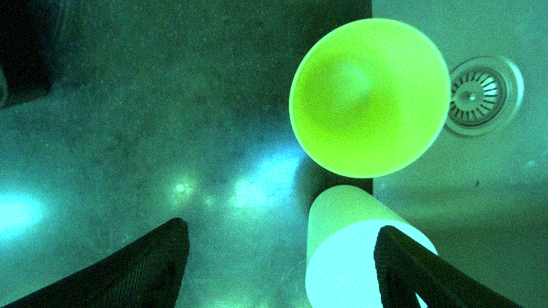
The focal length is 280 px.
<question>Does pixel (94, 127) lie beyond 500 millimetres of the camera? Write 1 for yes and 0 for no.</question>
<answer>0</answer>
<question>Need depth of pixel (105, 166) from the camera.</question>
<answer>220 millimetres</answer>
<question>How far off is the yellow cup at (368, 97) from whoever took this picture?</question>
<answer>205 millimetres</answer>
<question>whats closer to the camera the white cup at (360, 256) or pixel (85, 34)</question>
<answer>The white cup at (360, 256)</answer>
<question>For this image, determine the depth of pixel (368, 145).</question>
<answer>176 millimetres</answer>
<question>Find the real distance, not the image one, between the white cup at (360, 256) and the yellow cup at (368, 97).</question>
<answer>114 millimetres</answer>
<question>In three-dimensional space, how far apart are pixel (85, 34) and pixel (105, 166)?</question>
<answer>98 millimetres</answer>
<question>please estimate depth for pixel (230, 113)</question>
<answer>214 millimetres</answer>
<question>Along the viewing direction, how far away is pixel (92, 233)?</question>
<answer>235 millimetres</answer>
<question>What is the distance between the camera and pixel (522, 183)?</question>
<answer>235 millimetres</answer>
